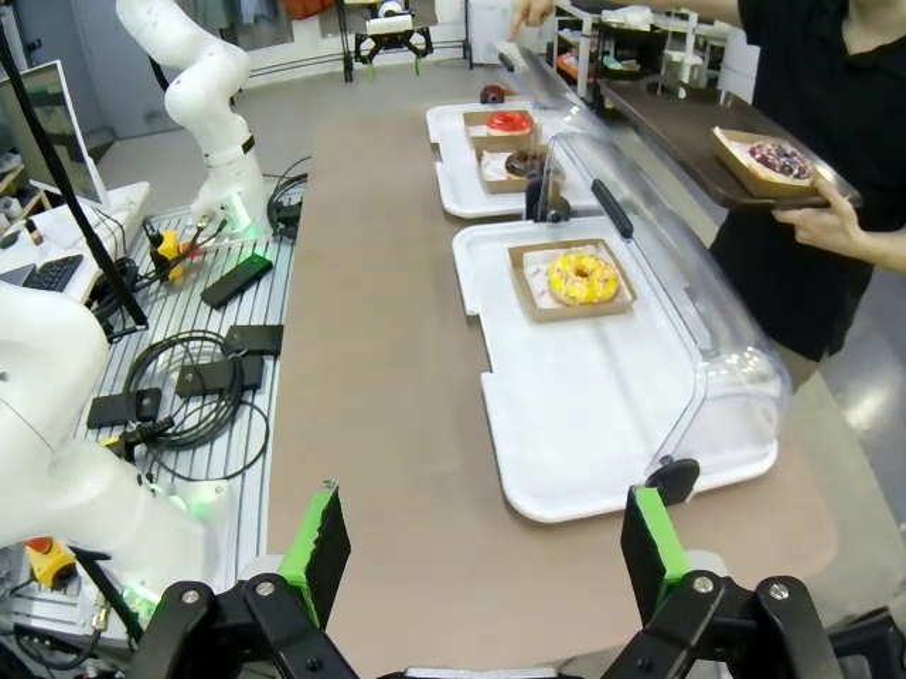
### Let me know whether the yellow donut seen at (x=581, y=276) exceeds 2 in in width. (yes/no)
Yes

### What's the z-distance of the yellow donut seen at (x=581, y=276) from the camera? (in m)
0.664 m

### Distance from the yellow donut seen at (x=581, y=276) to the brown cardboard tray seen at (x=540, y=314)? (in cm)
8.8 cm

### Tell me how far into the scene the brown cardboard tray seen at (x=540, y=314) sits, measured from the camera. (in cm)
63.2 cm

